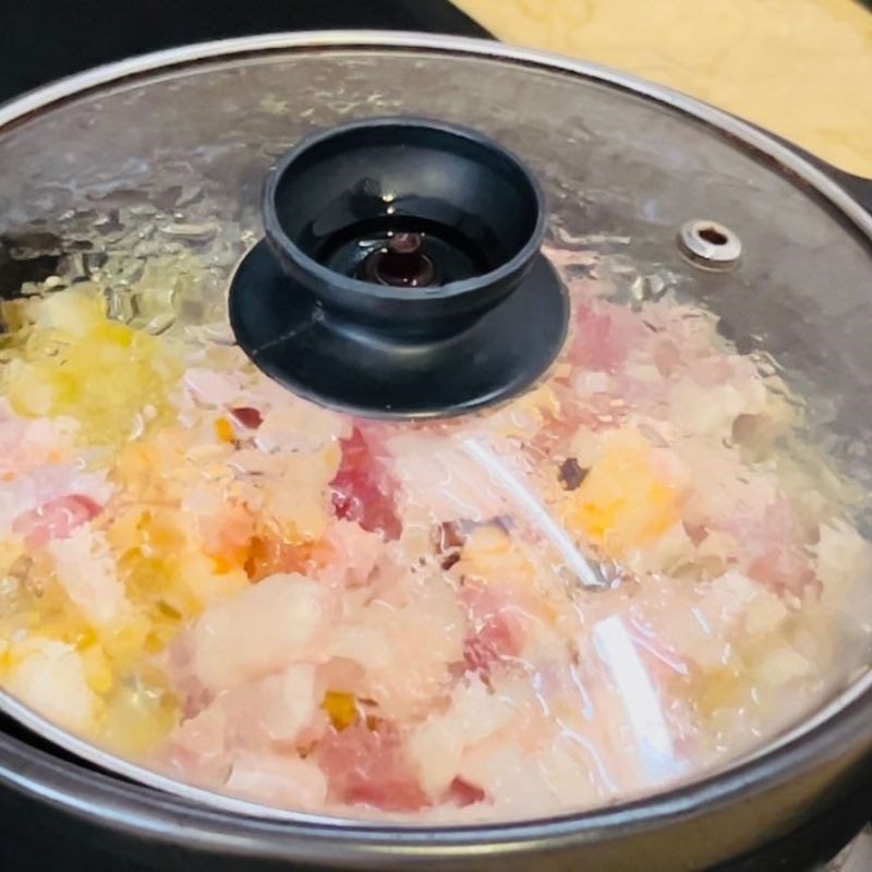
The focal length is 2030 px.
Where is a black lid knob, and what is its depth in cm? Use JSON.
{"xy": [400, 271], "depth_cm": 41.0}
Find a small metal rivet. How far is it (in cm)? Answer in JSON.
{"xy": [710, 244], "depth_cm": 44.9}
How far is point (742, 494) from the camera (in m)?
0.40
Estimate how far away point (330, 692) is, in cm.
36.4
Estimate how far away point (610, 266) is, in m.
0.45
